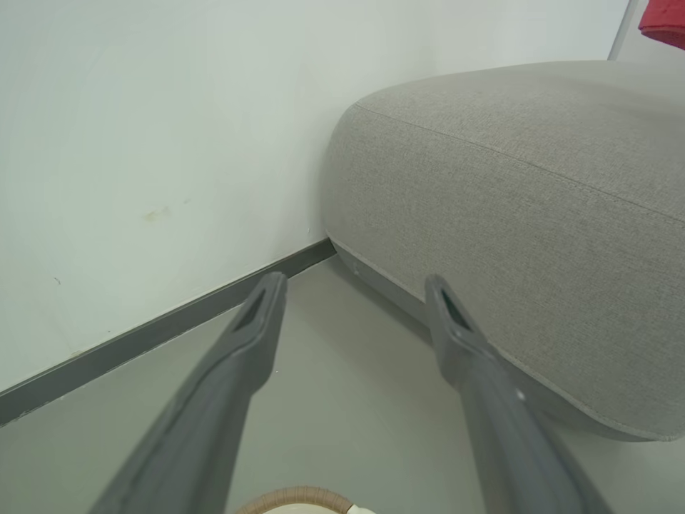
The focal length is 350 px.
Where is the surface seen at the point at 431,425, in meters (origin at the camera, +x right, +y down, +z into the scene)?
(0.120, 0.227, 0.448)

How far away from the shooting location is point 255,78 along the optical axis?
46.0 centimetres

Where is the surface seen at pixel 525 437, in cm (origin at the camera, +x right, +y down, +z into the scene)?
(3.6, 3.6, 6.4)

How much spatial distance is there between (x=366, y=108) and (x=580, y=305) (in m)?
0.349

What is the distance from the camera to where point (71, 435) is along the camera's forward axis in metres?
0.411

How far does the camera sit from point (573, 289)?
0.313 m

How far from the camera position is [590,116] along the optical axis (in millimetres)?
372

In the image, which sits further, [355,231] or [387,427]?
[355,231]

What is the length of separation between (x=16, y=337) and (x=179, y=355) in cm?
19.3

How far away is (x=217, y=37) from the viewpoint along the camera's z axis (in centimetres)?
40.7

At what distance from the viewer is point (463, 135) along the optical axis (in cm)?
38.1

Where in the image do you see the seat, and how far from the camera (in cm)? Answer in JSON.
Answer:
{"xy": [571, 200], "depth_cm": 30.7}

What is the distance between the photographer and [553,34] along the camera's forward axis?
983 mm

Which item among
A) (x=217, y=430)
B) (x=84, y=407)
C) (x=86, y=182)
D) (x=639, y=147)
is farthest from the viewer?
(x=84, y=407)

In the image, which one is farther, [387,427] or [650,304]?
[387,427]

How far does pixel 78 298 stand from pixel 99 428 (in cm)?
16.6

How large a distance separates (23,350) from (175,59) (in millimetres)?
386

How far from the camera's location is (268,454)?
0.409 metres
